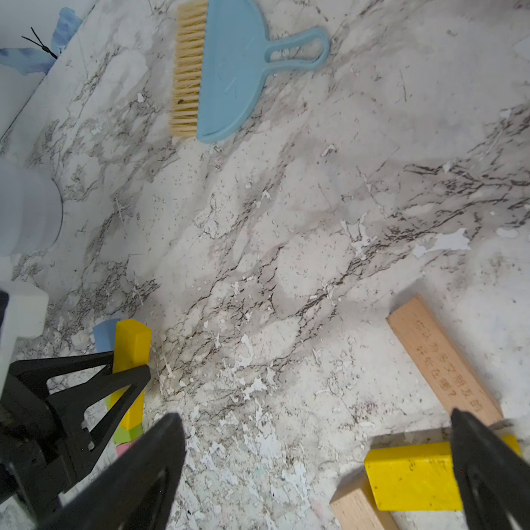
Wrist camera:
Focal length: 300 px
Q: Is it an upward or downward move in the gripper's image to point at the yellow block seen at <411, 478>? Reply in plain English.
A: In image space, the end effector points at the yellow block seen at <411, 478> after moving down.
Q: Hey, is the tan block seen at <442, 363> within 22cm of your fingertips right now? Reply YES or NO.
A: YES
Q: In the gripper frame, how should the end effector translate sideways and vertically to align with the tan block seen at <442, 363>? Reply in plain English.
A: The in-plane displacement from the gripper axis to the tan block seen at <442, 363> amounts to 7.8cm to the right and 4.0cm down.
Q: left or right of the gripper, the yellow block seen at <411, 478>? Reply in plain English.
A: In the photo, the yellow block seen at <411, 478> is found to the right of the gripper.
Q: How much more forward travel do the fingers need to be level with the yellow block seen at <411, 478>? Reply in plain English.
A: Projected onto the approach axis, the distance from the fingertips to the yellow block seen at <411, 478> comes to 4.6cm.
